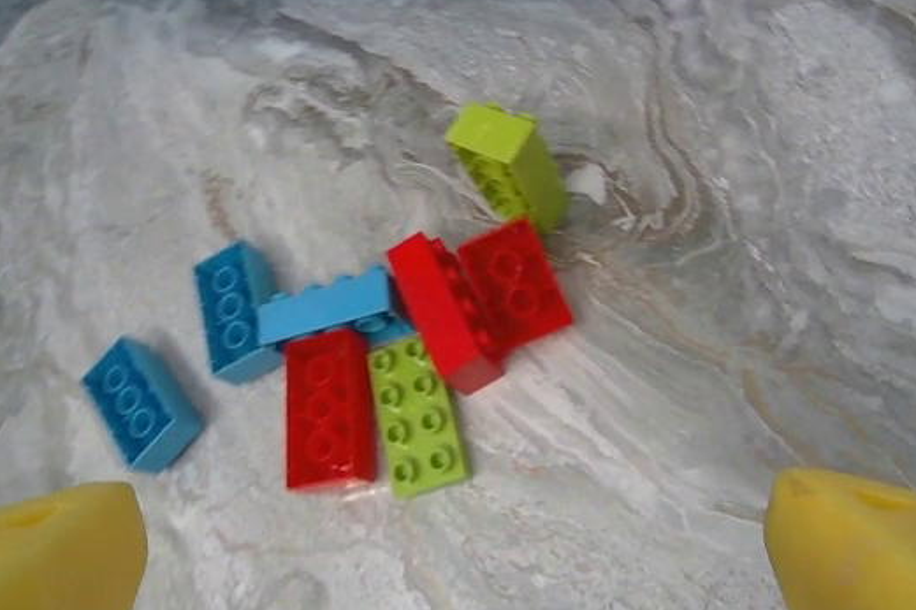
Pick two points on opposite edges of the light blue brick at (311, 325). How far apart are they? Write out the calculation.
True span ≈ 6.5 cm
Opposite edges: (260, 341), (398, 299)
Span in pixels = √((398 − 260)² + (341 − 299)²) = 144 px
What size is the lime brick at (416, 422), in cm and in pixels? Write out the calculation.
True span ≈ 6.4 cm
Opposite edges: (396, 343), (433, 489)
Span in pixels = √((433 − 396)² + (489 − 343)²) = 151 px
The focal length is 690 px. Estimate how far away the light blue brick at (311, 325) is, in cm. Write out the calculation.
Depth = focal length × true span / span in pixels = 690 × 6.5 / 144 = 31.1 cm
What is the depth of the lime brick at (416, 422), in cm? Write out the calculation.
Depth = focal length × true span / span in pixels = 690 × 6.4 / 151 = 29.2 cm
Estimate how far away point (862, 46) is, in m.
0.289
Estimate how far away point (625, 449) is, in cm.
25.7
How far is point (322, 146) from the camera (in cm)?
38.0
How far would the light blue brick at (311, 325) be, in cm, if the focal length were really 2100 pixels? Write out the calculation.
Depth = focal length × true span / span in pixels = 2100 × 6.5 / 144 = 94.8 cm
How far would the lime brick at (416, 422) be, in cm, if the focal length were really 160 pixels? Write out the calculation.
Depth = focal length × true span / span in pixels = 160 × 6.4 / 151 = 6.8 cm
